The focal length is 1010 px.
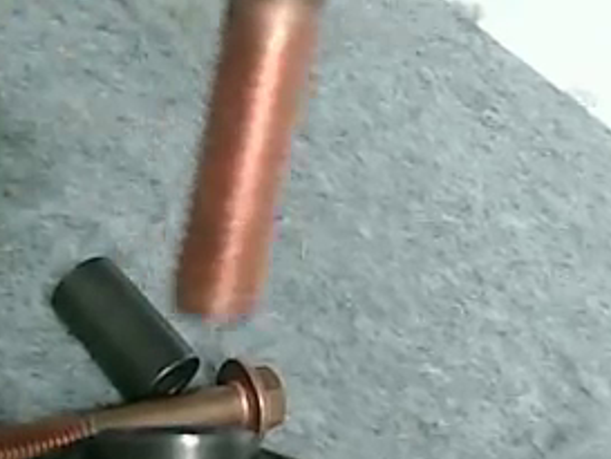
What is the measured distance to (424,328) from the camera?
0.289m

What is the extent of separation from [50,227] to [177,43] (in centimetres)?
11.4

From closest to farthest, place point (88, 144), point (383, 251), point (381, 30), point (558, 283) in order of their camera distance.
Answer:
point (88, 144)
point (383, 251)
point (558, 283)
point (381, 30)

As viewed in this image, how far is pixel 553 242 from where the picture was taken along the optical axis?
14.03 inches

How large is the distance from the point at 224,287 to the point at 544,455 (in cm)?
19.9

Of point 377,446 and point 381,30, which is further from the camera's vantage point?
point 381,30

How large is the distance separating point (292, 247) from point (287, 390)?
0.055 meters

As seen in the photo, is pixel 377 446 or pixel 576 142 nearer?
pixel 377 446

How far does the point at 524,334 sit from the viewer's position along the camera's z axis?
308 mm

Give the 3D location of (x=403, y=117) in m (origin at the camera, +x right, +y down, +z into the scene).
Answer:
(0.036, -0.041, 0.375)

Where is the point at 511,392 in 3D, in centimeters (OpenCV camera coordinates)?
(5.7, 4.6, 28.5)

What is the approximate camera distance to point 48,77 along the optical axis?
299 mm

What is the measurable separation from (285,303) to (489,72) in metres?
0.200

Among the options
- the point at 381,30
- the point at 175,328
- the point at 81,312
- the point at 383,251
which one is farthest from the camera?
the point at 381,30

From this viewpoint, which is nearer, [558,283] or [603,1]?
[558,283]

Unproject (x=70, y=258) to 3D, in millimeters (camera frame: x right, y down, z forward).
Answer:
(-58, 7, 247)

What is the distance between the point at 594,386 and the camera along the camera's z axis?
11.99 inches

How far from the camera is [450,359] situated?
284 millimetres

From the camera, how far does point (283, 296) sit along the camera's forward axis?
272mm

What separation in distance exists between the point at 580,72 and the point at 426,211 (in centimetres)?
15.1

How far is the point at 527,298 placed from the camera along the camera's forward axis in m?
0.324

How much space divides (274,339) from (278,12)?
17.0cm

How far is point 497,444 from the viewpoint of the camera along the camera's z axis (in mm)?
267
